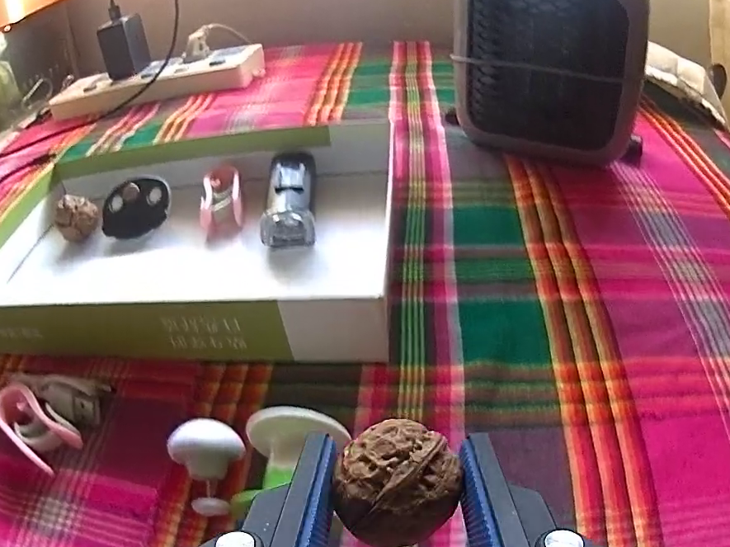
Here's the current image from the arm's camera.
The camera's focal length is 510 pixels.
Which of the wrinkly walnut or the white mushroom-shaped knob could a straight wire from the camera reach only using the longer length?
=> the white mushroom-shaped knob
Drawing a vertical line through the wrinkly walnut, how many of the white mushroom-shaped knob and the wrinkly walnut lie strictly to its left in the picture: none or one?
=> one
If the wrinkly walnut and the white mushroom-shaped knob swapped places, on which side of the white mushroom-shaped knob would the wrinkly walnut then be in the image, left or right?
=> left
Someone says the wrinkly walnut is farther from the camera than the white mushroom-shaped knob. Are they right?
=> no
Which side of the photo is the bright plaid cloth at 685,294 not on, right or left?
=> left
A person stands in front of the camera, facing it. Which of their hands, right or left, is nearer to the bright plaid cloth at 685,294?
=> left
